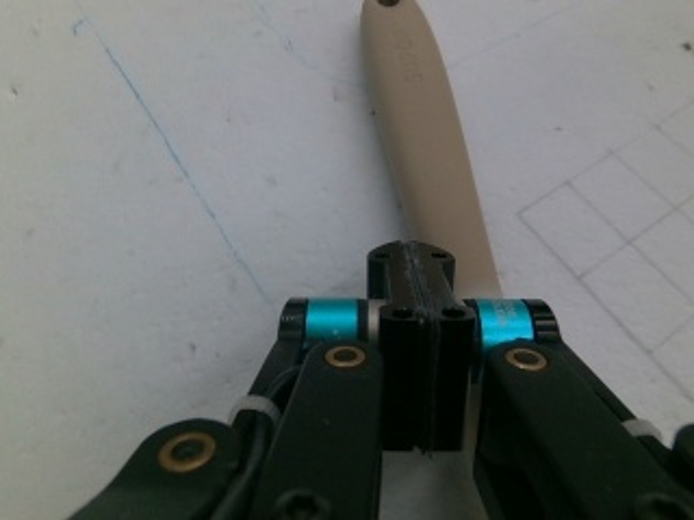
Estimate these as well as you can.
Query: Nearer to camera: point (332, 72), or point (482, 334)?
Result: point (482, 334)
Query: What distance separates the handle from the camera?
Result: 12.2 centimetres
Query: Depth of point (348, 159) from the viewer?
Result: 14.2 centimetres
